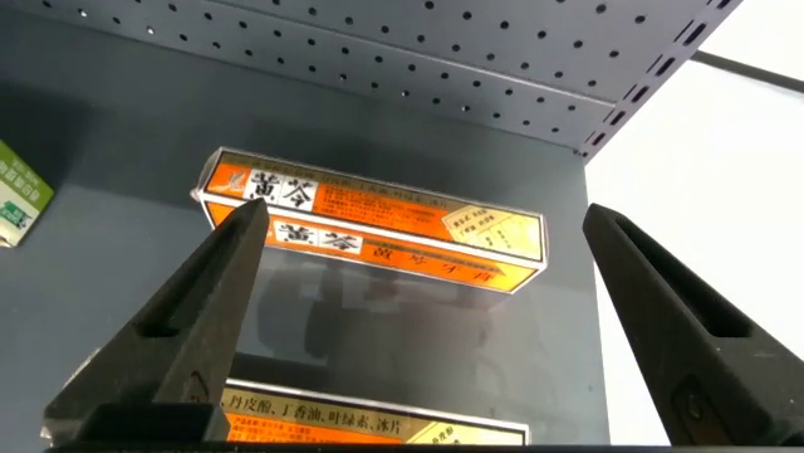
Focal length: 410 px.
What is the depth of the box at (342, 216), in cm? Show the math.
Real span ~ 19.3 cm
Endpoints: (197, 186), (547, 259)
Span in pixels = sqrt((547 - 197)**2 + (259 - 186)**2) = 358 px
Distance = focal length * real span / span in pixels = 410 * 19.3 / 358 = 22.1 cm
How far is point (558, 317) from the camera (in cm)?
27.2
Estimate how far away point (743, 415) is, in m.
0.066
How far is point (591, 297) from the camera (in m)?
0.282
